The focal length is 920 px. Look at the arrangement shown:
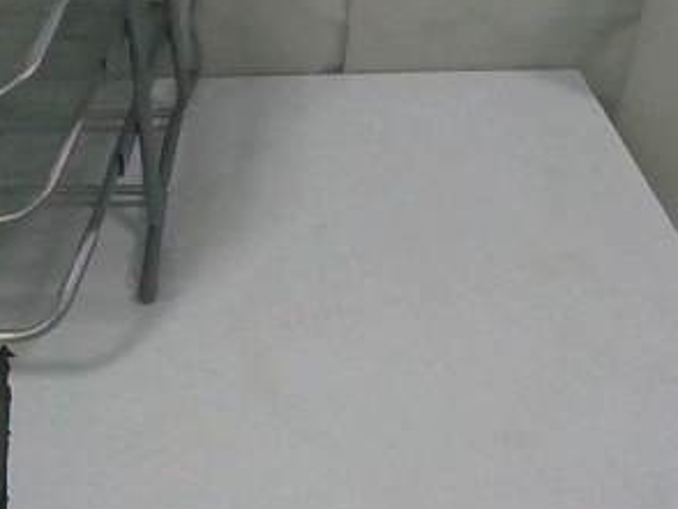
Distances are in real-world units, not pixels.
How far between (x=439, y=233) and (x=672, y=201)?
0.279 metres

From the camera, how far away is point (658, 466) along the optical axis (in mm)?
439

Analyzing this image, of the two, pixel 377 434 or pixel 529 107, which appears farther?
pixel 529 107

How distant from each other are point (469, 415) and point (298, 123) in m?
0.295

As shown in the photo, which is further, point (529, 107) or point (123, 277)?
point (529, 107)

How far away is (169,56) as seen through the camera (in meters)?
0.714

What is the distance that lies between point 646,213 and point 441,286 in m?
0.157

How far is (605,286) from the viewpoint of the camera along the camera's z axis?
1.781 ft

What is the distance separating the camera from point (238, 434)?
1.465ft

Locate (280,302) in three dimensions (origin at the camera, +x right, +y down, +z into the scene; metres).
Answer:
(-0.034, 0.026, 0.524)

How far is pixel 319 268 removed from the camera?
550mm

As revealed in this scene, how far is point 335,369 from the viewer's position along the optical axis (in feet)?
1.588

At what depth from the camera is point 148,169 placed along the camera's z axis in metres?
0.539

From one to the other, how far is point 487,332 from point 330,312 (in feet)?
0.281

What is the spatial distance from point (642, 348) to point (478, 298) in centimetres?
8.9

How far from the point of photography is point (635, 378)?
1.587ft

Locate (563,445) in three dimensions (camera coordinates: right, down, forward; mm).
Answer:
(104, 88, 447)

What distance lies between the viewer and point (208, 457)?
0.436 meters

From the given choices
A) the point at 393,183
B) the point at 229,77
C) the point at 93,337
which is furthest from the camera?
the point at 229,77

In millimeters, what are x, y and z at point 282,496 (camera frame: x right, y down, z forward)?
(-26, 106, 420)

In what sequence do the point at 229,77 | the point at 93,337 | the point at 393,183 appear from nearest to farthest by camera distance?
the point at 93,337 → the point at 393,183 → the point at 229,77

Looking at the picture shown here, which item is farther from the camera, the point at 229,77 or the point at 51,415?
the point at 229,77

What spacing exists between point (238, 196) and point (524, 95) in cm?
25.4
